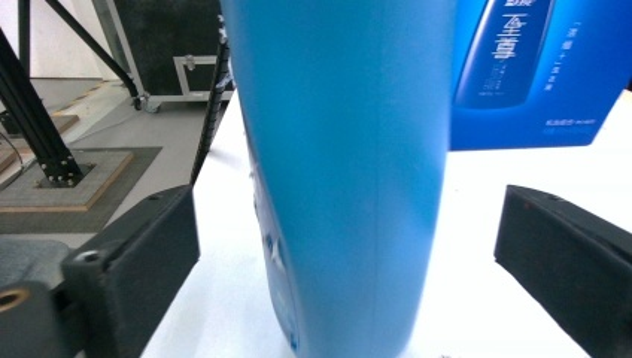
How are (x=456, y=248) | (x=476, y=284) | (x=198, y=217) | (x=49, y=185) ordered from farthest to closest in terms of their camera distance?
(x=49, y=185), (x=198, y=217), (x=456, y=248), (x=476, y=284)

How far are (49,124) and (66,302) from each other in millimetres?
1613

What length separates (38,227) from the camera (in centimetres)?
121.4

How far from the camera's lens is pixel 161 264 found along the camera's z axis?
0.075 metres

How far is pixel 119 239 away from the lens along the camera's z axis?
6.6cm

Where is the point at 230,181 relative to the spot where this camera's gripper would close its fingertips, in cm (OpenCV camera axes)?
(-8.4, -0.4, 17.4)

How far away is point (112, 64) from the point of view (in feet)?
6.479

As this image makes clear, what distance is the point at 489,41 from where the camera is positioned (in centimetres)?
25.5

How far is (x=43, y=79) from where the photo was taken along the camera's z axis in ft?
8.546

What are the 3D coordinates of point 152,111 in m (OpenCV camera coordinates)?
(-0.989, -0.409, 1.963)

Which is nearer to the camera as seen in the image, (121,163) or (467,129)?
(467,129)

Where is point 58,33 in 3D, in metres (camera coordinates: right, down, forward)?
(-1.923, -1.086, 2.411)

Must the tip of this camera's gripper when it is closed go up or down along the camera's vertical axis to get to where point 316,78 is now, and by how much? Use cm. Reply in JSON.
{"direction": "up", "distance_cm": 2.8}

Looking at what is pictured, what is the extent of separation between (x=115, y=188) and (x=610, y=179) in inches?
62.41

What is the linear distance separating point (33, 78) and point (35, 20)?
1.618ft

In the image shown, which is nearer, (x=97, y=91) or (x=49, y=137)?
(x=49, y=137)

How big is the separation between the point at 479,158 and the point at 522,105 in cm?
5.9

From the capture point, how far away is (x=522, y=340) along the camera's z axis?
0.543 feet

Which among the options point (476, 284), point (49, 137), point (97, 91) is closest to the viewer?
point (476, 284)

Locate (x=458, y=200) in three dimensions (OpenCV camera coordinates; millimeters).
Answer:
(113, 18, 256)

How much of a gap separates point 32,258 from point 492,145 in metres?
0.475

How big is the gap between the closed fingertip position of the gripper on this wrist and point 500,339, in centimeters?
12.8

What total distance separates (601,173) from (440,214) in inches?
6.45

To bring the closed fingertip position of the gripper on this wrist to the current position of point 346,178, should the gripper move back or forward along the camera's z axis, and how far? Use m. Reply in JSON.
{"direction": "back", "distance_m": 0.032}

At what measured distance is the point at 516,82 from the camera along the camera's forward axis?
0.277 metres

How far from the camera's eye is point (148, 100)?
1903mm
